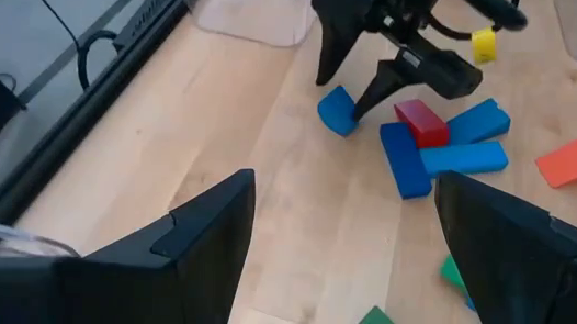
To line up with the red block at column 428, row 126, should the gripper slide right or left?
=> right
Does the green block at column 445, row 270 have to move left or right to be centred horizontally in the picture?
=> left
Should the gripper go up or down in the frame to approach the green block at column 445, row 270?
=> down
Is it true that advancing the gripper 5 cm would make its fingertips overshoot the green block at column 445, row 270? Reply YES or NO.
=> NO
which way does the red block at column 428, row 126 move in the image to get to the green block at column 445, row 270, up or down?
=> down
